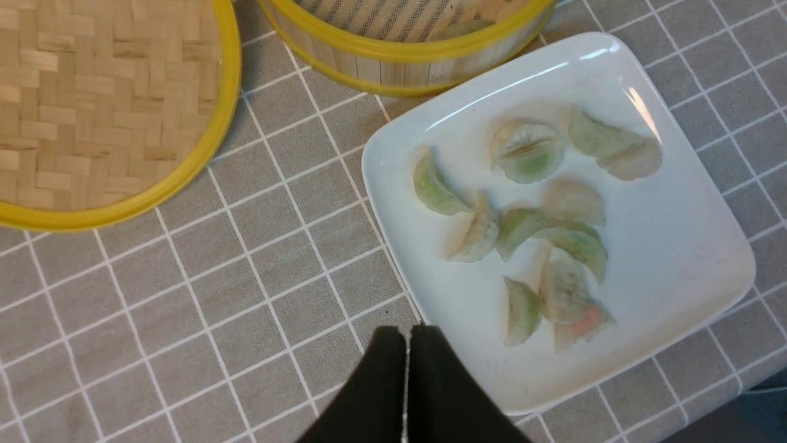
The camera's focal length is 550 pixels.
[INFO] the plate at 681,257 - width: 237 mm.
